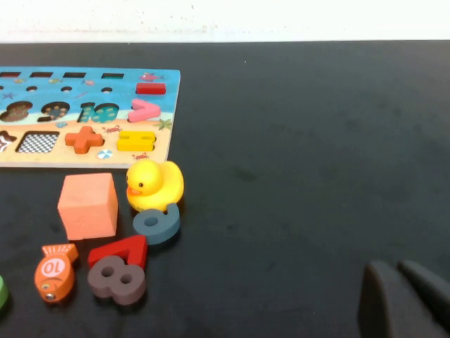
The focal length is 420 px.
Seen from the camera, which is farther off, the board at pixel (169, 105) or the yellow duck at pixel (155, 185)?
board
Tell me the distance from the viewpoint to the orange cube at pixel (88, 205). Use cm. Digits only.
30.7
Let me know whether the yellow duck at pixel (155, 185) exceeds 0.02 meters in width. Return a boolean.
true
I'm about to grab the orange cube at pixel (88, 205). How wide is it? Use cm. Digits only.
4.6
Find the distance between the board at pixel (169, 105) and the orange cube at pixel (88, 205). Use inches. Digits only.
7.1
